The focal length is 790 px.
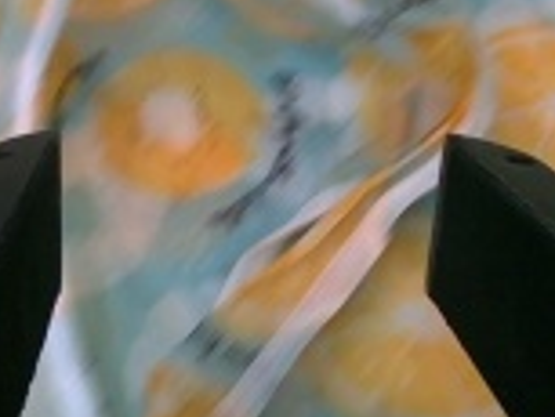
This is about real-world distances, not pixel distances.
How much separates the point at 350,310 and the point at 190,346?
3.4cm

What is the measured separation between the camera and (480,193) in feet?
0.31

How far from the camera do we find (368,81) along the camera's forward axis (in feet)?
0.63

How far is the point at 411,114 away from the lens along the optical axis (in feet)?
0.62

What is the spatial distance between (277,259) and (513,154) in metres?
0.08

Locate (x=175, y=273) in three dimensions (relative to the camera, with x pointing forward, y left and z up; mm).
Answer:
(177, 23, -14)

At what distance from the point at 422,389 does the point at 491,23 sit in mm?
89

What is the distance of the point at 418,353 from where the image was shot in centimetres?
16.7

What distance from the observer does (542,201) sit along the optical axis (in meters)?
0.09

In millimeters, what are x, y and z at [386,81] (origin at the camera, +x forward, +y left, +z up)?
(192, -25, 31)

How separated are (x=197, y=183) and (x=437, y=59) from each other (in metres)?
0.06

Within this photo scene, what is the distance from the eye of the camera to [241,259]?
177 millimetres

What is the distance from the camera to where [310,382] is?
16.7cm

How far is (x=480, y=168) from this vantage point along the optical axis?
95 millimetres

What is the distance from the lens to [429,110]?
0.19 metres

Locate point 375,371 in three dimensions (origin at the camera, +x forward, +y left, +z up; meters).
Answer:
(0.167, -0.019, -0.032)
